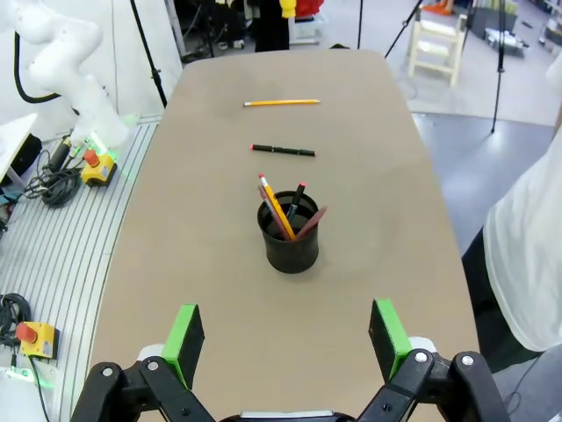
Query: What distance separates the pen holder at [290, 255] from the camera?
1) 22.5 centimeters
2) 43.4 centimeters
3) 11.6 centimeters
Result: 2
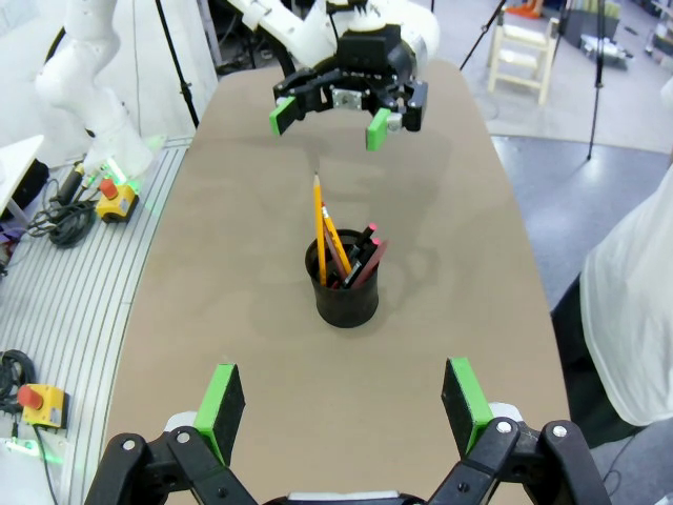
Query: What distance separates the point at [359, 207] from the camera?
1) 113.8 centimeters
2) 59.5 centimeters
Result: 2
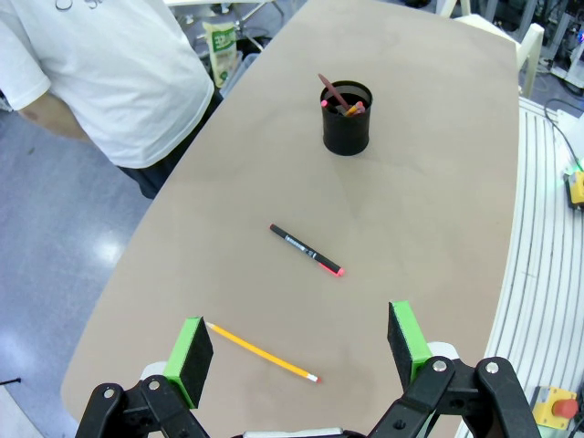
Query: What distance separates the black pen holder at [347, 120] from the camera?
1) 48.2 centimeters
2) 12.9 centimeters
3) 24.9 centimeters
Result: 1
